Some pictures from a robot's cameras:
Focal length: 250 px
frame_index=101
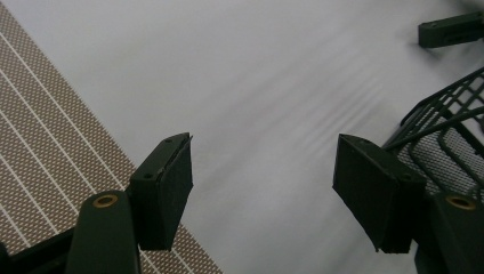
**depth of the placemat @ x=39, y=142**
14.1 cm.

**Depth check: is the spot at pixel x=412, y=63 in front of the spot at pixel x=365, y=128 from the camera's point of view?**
No.

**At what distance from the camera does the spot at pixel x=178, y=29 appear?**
18.2 cm.

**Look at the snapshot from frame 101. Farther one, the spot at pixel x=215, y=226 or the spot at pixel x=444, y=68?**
The spot at pixel x=444, y=68.

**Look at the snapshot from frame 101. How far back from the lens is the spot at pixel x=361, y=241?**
15.7 cm.

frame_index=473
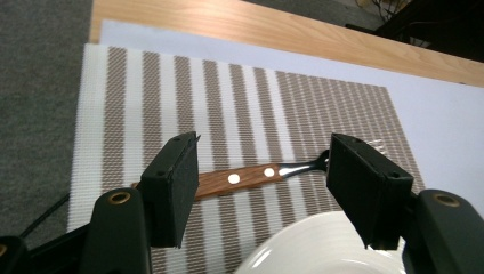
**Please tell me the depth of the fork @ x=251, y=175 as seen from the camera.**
16.4 cm.

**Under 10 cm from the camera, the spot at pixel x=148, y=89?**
No.

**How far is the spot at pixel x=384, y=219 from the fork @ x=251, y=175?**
9.8 cm.

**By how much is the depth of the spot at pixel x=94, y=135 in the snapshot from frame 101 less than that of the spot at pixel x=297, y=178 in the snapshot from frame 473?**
4.2 cm.

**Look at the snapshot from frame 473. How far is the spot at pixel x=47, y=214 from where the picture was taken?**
65.7 cm.

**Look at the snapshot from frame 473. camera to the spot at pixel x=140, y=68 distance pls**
17.5 cm.

